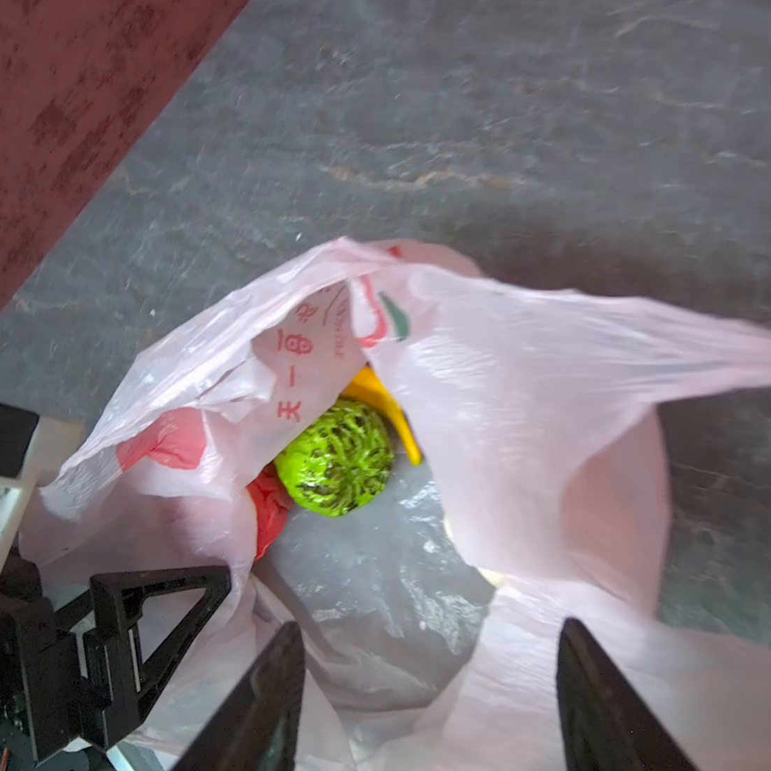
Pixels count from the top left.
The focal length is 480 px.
What's the remaining forward stroke to the green textured ball? (Unit: mm) Leave out the unit.
Answer: 160
What's the remaining forward stroke to the plastic bag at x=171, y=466? (Unit: mm) Leave out the unit.
Answer: 137
What lateral correction lines the TCP up with the green textured ball? (Unit: mm) Leave out the unit. Use signs: + is left.
Answer: +47
To get my fingers lined up with the plastic bag, which way and how far do I move sideways? (Unit: mm) Leave out the unit. Use signs: + is left.
Answer: +125
